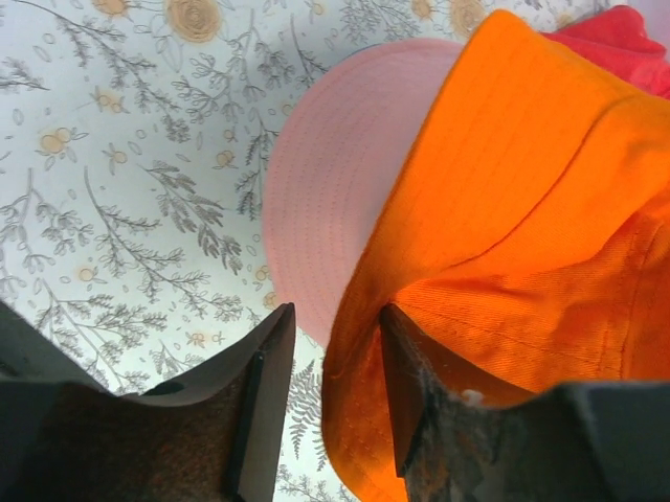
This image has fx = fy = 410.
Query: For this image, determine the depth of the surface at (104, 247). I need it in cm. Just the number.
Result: 30.0
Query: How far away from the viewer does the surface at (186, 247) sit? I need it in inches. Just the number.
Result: 12.8
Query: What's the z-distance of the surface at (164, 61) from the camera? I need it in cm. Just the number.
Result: 30.1
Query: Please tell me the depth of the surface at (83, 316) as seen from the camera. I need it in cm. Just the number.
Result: 30.1
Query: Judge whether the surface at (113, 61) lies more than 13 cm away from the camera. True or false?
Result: True.
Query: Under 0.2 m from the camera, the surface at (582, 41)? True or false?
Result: False.
